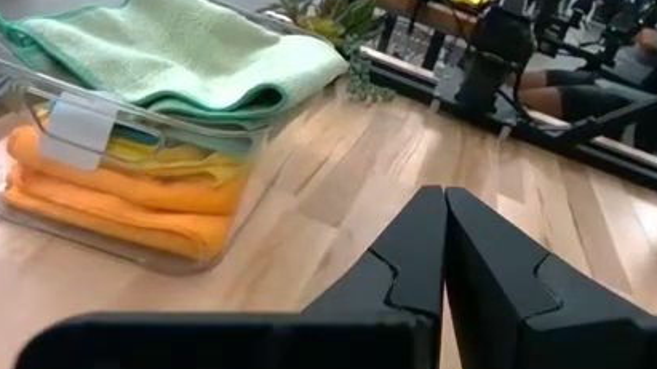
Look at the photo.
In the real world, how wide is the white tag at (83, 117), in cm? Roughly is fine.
About 3 centimetres
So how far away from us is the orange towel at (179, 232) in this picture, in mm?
About 315 millimetres
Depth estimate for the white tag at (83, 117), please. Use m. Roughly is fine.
About 0.28 metres
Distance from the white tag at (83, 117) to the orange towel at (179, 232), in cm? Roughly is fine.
About 9 centimetres
